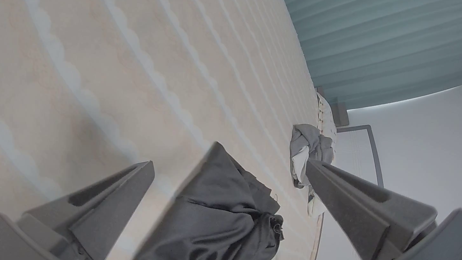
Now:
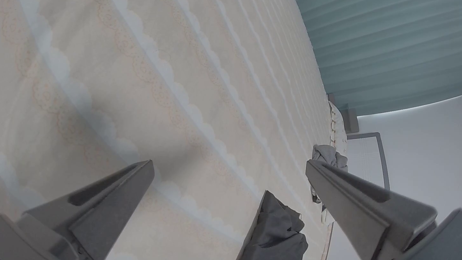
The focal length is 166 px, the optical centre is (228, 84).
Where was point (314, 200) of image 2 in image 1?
[296, 185]
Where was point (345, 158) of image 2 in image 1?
[330, 140]
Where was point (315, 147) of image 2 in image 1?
[295, 126]
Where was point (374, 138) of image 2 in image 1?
[365, 131]
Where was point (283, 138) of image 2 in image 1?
[246, 94]
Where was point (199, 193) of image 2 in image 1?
[106, 95]
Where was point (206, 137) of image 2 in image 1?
[128, 40]
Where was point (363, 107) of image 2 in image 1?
[353, 100]
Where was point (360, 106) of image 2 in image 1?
[350, 99]
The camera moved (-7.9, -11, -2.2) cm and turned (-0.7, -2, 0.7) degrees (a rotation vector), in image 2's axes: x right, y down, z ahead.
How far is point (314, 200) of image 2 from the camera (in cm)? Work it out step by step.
Match in image 1: (296, 185)
Lens distortion: too large to triangulate
Estimated depth ~ 52.1 cm
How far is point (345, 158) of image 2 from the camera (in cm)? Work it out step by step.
Match in image 1: (330, 140)
Lens distortion: too large to triangulate
Estimated depth ~ 57.7 cm
